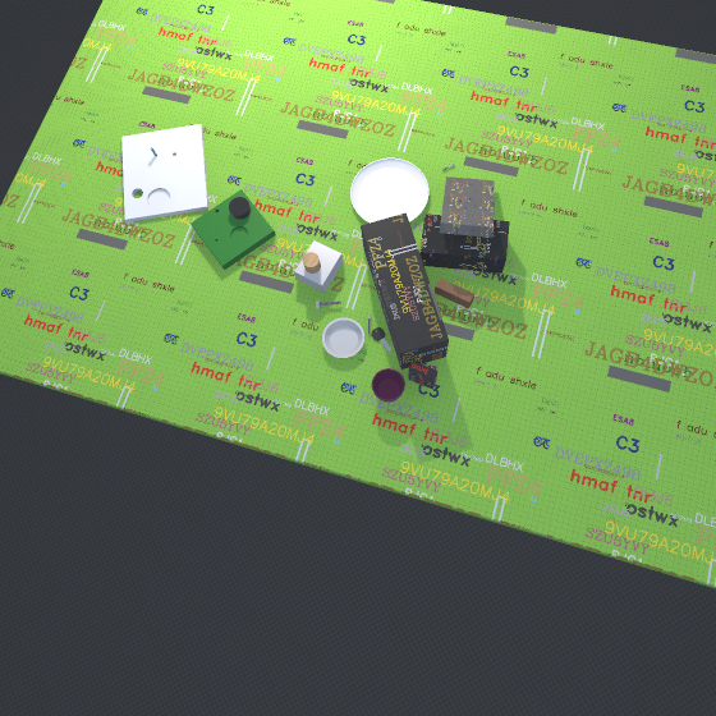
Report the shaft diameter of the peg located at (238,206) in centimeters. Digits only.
4

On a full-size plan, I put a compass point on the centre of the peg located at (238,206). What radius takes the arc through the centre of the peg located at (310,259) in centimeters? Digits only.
17

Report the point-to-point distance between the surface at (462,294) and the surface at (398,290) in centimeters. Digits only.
12

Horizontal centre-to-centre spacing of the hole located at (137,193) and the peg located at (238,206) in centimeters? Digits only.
19

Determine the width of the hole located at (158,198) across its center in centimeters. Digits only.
4

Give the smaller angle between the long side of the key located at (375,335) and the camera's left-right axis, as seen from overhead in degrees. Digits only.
58

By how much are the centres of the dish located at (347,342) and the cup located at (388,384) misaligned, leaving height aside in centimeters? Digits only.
11

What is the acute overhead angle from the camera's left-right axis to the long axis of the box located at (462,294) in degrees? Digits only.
29

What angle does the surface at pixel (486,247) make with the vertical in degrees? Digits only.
90

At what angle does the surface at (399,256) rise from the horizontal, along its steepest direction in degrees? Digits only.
0

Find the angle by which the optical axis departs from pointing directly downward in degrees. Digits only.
18

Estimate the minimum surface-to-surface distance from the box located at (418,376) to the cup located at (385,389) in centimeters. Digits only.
1

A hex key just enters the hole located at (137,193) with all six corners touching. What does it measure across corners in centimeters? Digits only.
2

